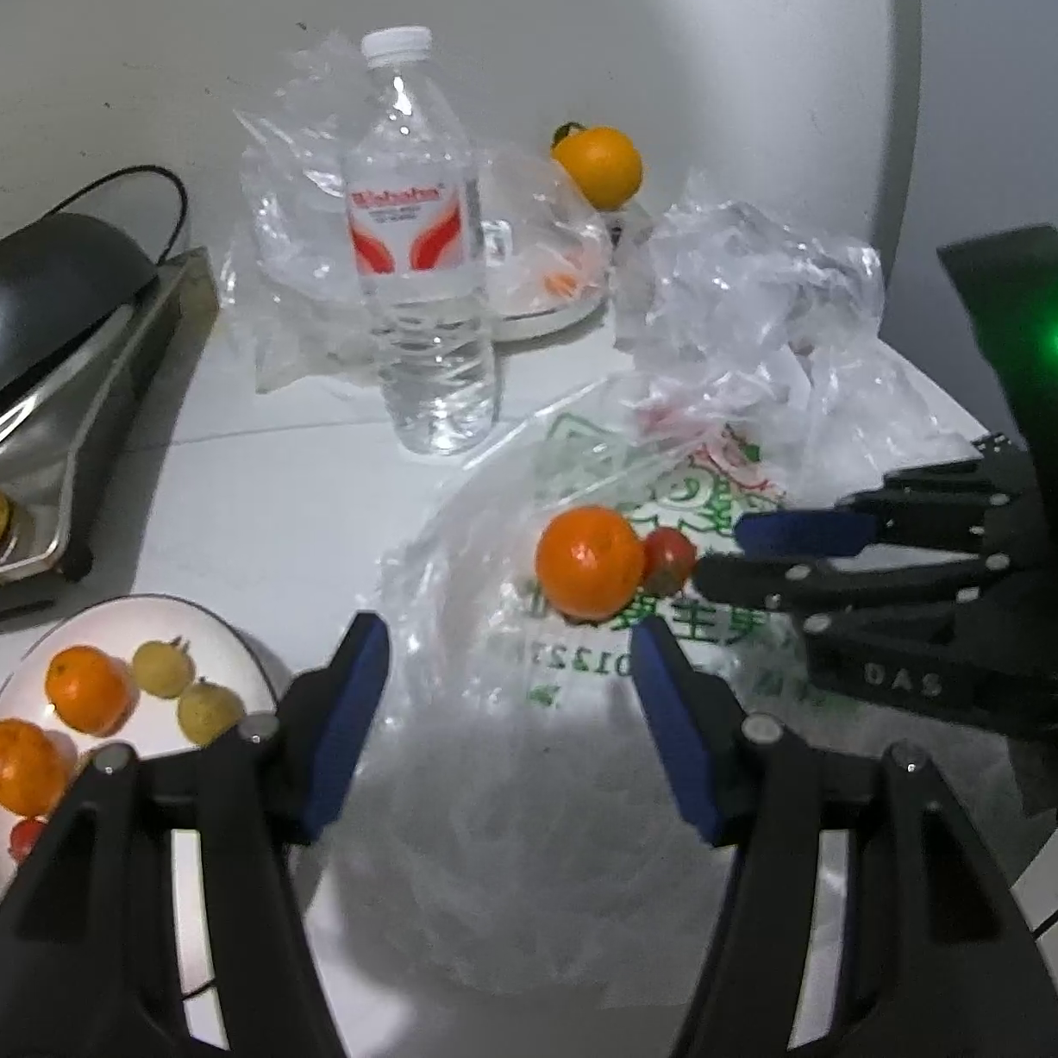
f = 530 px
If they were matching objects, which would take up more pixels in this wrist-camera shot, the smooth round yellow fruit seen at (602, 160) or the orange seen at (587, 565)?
The orange
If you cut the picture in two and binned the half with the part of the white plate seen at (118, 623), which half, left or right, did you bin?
Left
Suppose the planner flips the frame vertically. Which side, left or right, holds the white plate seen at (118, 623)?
Left
